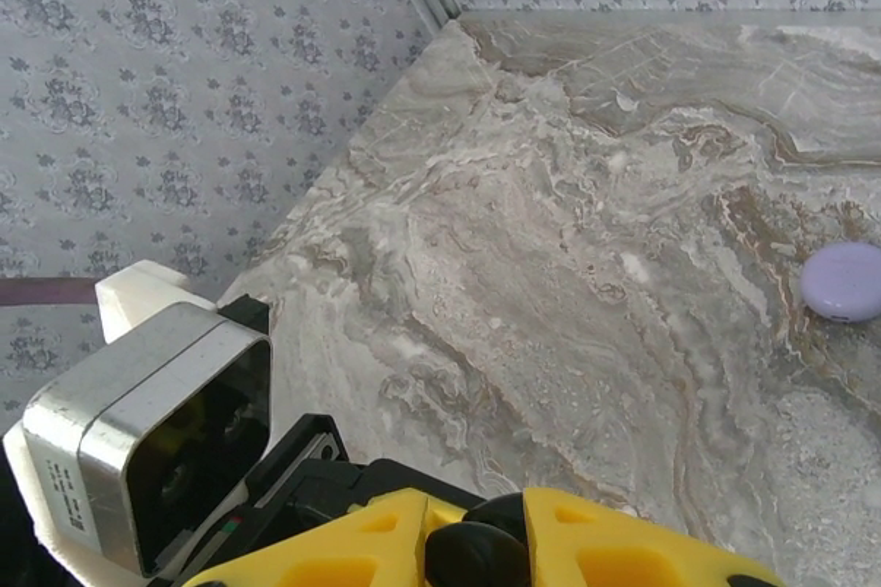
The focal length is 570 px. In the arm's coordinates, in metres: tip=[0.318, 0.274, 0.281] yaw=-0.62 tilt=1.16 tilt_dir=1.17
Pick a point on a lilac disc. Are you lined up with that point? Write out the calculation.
Lilac disc: at (851, 281)
Where the gripper would land if it went straight down: (475, 517)
Error right in the picture ≈ 0.124 m
Error up in the picture ≈ 0.176 m
Picture right, in the arm's axes = (cos(yaw), sin(yaw)) = (cos(-0.62), sin(-0.62)) = (0.814, -0.581)
Picture up, in the arm's axes = (-sin(yaw), cos(yaw)) = (0.581, 0.814)
Move = error right × picture right + error up × picture up = 0.124 × (0.814, -0.581) + 0.176 × (0.581, 0.814) = (0.203, 0.071) m
Target = tip + move = (0.318, 0.274) + (0.203, 0.071) = (0.521, 0.345) m
Distance to move = √(0.203² + 0.071²) = 0.215 m
Lined up (within 0.02 m)? 0.215 ≥ 0.02, so no
